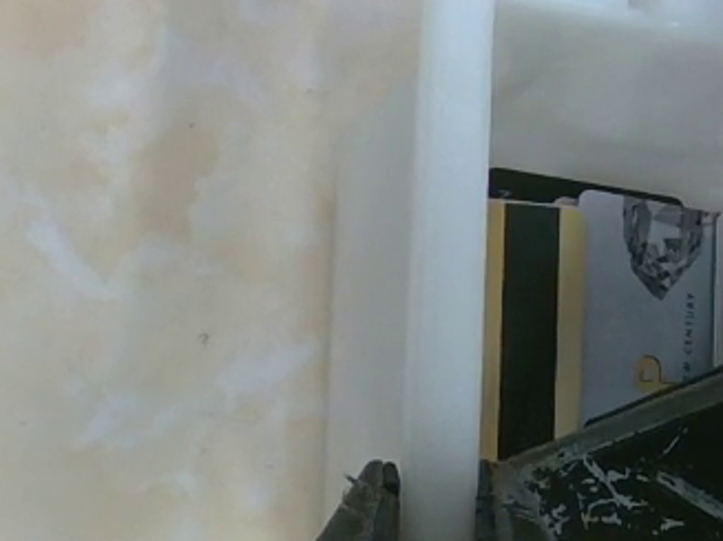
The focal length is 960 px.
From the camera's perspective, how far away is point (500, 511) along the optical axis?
0.116 m

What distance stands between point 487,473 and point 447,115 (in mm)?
50

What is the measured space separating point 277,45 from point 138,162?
0.130ft

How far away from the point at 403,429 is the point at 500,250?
0.083m

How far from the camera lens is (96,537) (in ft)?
0.614

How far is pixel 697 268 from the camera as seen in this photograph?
21.8 cm

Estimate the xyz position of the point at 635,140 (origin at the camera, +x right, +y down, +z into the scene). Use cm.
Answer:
(5.5, -2.6, 19.2)

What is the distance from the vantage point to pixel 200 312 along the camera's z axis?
19.9 centimetres

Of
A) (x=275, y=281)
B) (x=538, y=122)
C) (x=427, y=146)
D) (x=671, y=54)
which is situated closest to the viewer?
(x=427, y=146)

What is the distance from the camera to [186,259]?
19.9cm

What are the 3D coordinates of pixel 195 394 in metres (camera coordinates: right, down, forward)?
(-0.033, 0.025, 0.197)

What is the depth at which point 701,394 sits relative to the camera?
5.43 inches

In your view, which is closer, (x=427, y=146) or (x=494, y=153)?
(x=427, y=146)

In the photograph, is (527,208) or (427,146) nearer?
(427,146)

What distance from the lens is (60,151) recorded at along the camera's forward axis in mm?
195

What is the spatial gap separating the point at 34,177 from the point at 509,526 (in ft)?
0.411

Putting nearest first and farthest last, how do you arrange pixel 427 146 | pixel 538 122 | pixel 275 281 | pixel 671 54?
pixel 427 146 < pixel 671 54 < pixel 538 122 < pixel 275 281

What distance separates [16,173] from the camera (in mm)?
192

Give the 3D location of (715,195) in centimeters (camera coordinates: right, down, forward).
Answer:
(8.4, -1.8, 22.4)

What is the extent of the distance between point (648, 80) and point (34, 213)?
0.118m

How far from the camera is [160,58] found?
0.665ft

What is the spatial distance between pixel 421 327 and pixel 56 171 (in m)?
0.097

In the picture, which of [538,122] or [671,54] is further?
[538,122]
